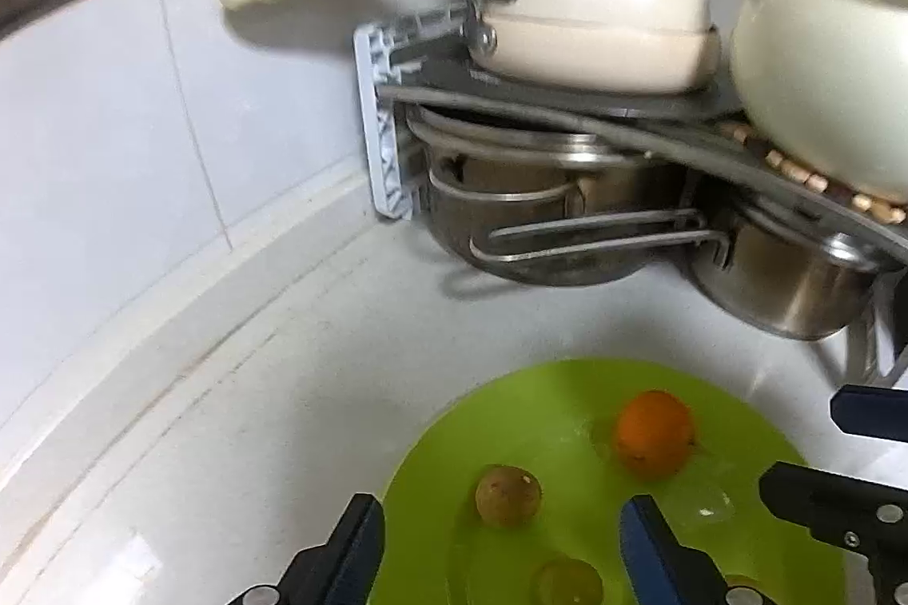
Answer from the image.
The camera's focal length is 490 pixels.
<question>Toward the white round pot at (856, 50) in the image: is the small round brown fruit at (509, 494) moved up or down?</question>
<answer>up</answer>
<question>If the white round pot at (856, 50) stays put, which way does the small round brown fruit at (509, 494) go to reach it, right or left?</question>
<answer>right</answer>
<question>To get the dish rack at (429, 50) over to the white round pot at (856, 50), would it have to go right or left in the image?</question>
<answer>right</answer>
<question>Does the small round brown fruit at (509, 494) measure under 0.06 m across?</question>
<answer>yep</answer>
<question>In the frame, which way do you look from the dish rack at (429, 50) to find the small round brown fruit at (509, 494): down or up?</question>
<answer>down</answer>
<question>quick depth q: does the white round pot at (856, 50) need to go farther from the cam or closer to the cam to get to the dish rack at (429, 50)?</question>
<answer>farther</answer>
<question>If a person carried the small round brown fruit at (509, 494) to the dish rack at (429, 50), would they be moving it farther from the camera or closer to the camera?</question>
<answer>farther</answer>
